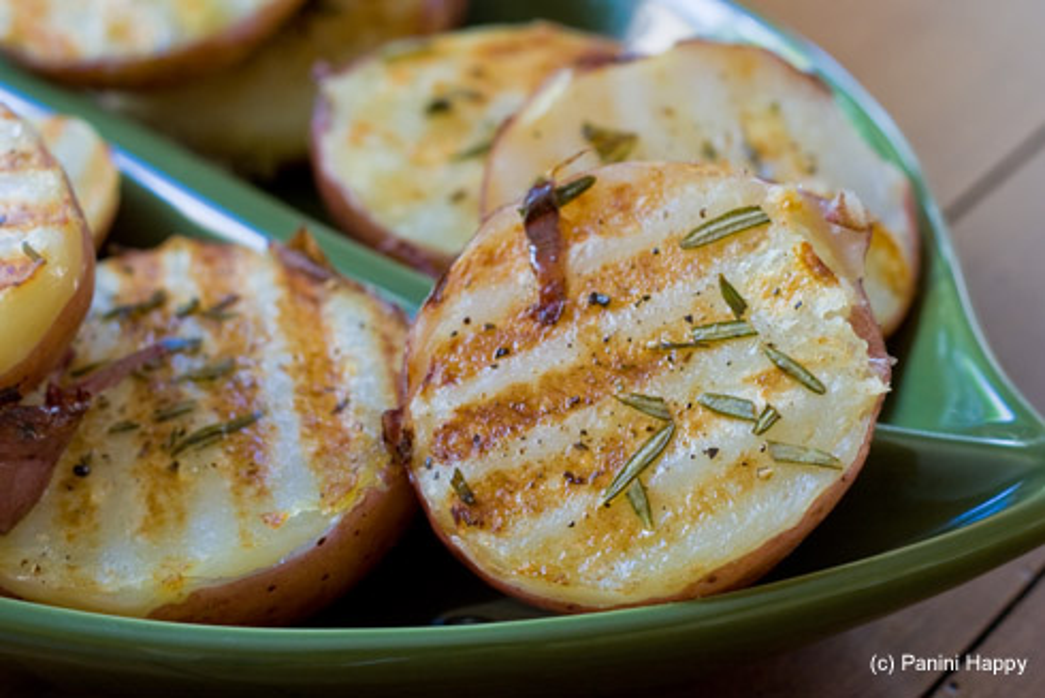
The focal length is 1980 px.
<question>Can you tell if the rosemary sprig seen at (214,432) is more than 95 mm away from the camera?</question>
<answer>Yes.</answer>
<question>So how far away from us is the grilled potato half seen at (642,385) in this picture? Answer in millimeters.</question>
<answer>Approximately 211 mm.</answer>
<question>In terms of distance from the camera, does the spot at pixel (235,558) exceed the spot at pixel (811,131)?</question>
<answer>No.</answer>
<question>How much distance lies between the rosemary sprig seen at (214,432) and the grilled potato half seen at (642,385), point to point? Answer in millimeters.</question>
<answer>Approximately 50 mm.</answer>
